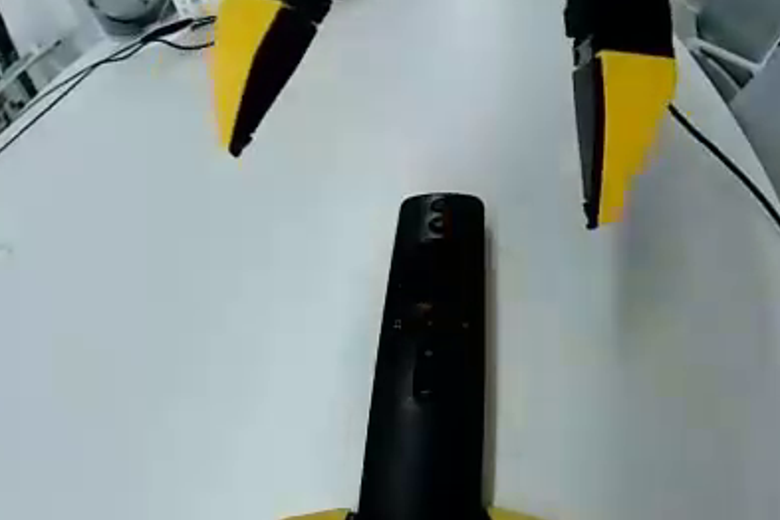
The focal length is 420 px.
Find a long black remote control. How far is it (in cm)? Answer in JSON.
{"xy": [421, 507], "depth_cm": 11.6}
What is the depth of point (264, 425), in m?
0.147
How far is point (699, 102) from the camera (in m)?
0.255
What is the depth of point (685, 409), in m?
0.137
